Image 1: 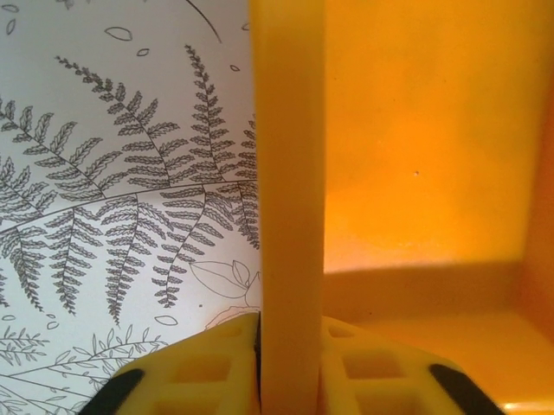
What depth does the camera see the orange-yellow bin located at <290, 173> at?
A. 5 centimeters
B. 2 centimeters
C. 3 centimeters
A.
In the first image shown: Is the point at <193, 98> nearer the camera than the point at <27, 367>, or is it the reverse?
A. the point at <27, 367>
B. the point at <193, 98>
B.
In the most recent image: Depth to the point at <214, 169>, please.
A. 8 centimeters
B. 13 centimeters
B.
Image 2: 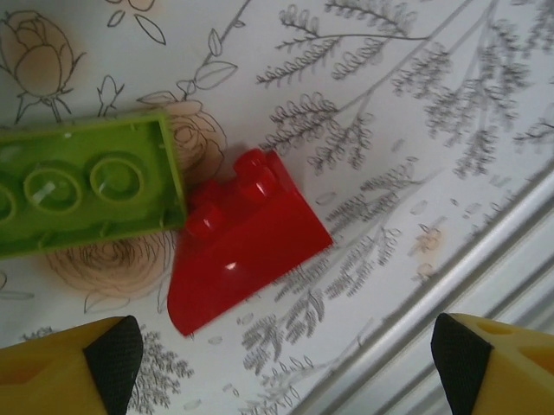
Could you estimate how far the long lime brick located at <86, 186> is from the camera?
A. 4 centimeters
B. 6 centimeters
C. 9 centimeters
C.
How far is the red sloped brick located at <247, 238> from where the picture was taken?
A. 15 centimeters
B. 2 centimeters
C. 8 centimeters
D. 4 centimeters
C.
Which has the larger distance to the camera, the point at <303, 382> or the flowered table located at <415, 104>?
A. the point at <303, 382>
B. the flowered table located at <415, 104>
A.
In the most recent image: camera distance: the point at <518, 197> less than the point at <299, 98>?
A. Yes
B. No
B.
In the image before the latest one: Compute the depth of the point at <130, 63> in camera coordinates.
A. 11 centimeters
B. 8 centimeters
A.
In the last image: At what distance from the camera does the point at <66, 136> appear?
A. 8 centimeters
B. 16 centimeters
A.
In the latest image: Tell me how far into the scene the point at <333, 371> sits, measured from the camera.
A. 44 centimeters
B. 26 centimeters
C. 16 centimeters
C.
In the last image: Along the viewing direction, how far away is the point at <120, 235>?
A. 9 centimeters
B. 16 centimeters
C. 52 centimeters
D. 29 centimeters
A.
